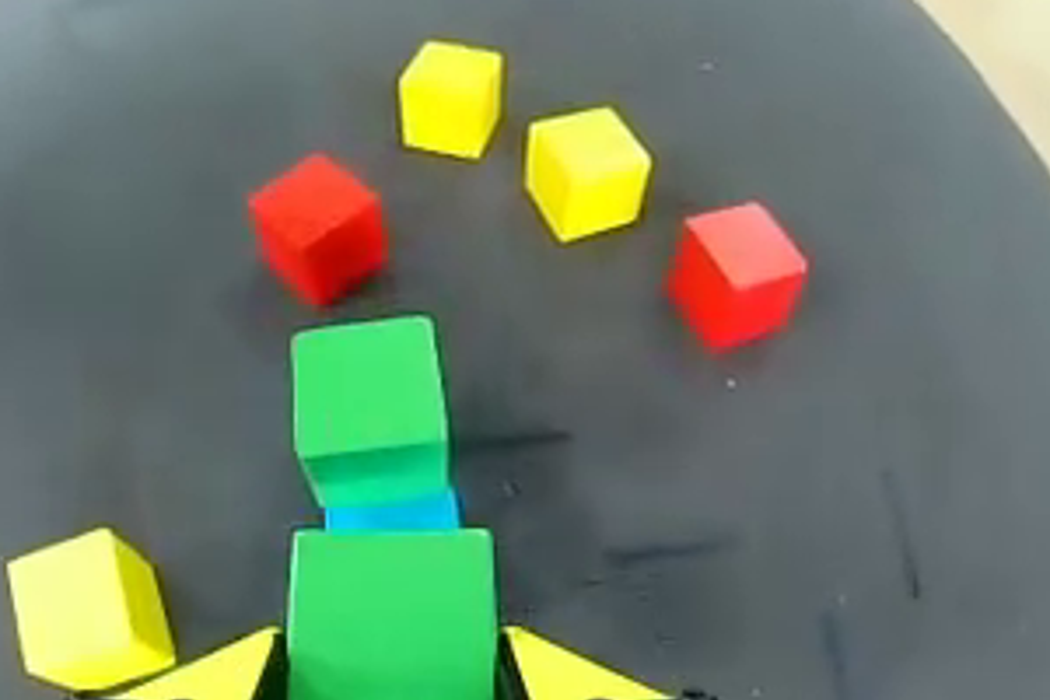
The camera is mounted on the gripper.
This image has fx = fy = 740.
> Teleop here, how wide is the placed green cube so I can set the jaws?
0.03 metres
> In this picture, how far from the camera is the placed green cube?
0.15 metres
